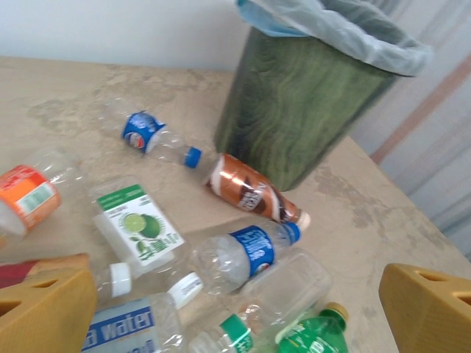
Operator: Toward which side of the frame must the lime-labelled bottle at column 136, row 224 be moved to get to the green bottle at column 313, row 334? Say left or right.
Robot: right
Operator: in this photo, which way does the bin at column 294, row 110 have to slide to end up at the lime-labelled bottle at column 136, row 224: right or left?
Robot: left
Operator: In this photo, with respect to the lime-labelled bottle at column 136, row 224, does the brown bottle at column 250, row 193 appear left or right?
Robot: right
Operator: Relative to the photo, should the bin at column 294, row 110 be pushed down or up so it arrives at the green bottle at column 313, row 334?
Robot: down
